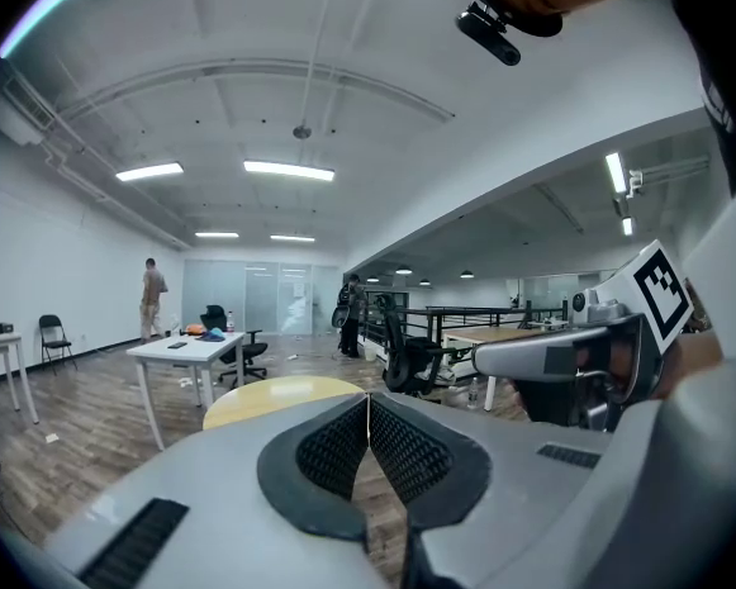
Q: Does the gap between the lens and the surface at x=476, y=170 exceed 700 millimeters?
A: Yes
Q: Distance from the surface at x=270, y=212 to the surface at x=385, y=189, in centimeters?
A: 364.8 centimeters
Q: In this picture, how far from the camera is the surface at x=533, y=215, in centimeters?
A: 398.9 centimeters
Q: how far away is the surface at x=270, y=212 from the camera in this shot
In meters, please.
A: 5.185 meters
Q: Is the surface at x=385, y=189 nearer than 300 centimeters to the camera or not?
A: No
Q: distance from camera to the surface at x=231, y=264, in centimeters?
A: 553.8 centimeters
